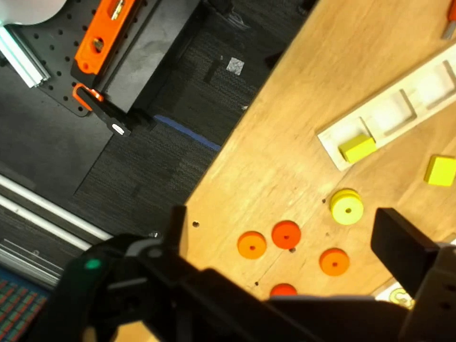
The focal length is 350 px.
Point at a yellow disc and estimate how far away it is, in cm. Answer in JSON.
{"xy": [346, 204], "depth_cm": 41.6}
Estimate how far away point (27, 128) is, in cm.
55.0
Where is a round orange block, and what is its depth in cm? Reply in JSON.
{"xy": [251, 240], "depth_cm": 45.0}
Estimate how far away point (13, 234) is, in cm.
148.4
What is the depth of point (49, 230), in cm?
145.7
